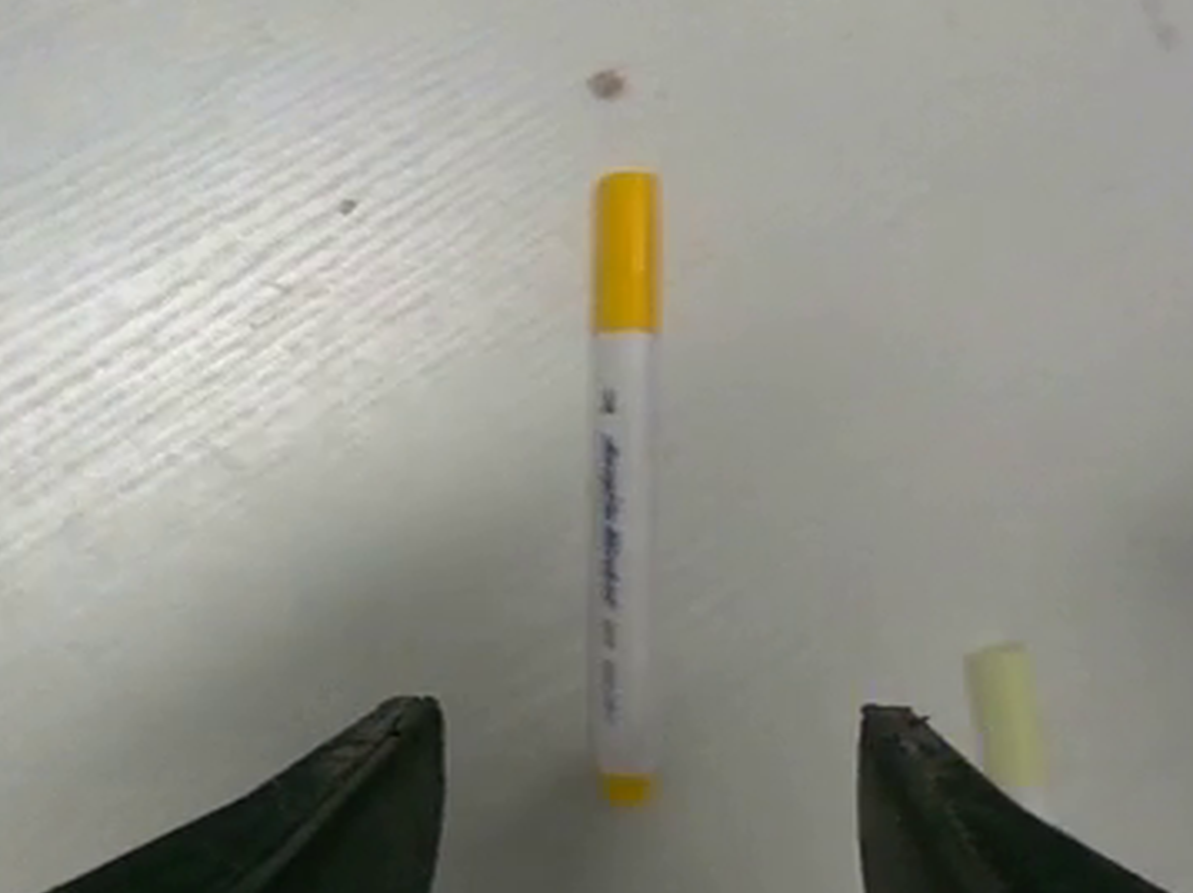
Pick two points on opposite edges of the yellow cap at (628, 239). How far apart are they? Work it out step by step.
Physical span ≈ 3.1 cm
Opposite edges: (628, 171), (628, 331)
Apparent span = 331 − 171 = 160 px
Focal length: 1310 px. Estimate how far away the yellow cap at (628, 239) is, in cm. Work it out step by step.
Depth = focal length × physical span / apparent span = 1310 × 3.1 / 160 = 25.4 cm
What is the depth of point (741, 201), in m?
0.264
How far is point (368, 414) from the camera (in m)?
0.247
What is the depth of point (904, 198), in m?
0.274
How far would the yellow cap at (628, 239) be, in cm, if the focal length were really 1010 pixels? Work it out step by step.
Depth = focal length × physical span / apparent span = 1010 × 3.1 / 160 = 19.6 cm
